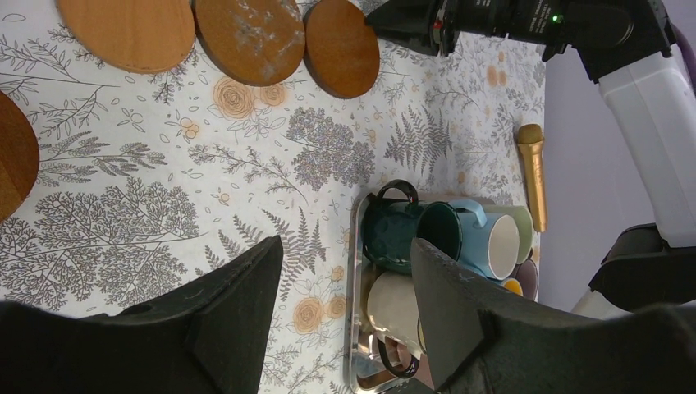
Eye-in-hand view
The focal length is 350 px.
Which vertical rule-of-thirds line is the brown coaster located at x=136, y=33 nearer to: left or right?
left
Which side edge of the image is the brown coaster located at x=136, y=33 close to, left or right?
left
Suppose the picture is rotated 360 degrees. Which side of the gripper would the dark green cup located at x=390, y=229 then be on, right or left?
right
